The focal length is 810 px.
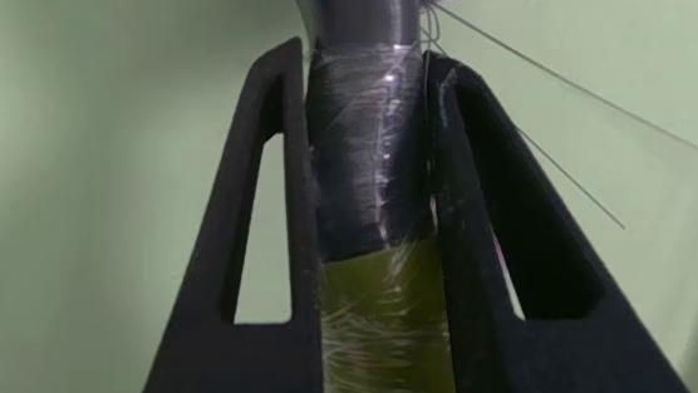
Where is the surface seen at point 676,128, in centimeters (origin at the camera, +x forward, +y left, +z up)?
(24.2, -9.5, 2.0)

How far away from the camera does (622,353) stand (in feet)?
0.273

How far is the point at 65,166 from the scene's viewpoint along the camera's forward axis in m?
0.204

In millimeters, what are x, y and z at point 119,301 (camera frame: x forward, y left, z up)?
(211, 60, -27)

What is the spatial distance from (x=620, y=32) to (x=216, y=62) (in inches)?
4.60

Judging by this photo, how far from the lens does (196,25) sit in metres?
0.208

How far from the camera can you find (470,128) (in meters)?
0.118

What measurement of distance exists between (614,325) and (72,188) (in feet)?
0.509

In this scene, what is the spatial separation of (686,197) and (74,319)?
176mm

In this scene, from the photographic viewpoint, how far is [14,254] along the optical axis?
0.204 metres

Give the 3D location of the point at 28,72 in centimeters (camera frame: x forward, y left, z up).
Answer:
(20.0, 8.2, 3.2)

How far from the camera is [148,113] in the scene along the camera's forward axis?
0.208 m

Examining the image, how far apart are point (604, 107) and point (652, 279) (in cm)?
5.2

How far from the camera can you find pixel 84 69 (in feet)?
0.665

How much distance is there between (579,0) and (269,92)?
0.460 feet

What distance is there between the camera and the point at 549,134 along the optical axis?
23.3 centimetres

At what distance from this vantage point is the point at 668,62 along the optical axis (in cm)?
23.9
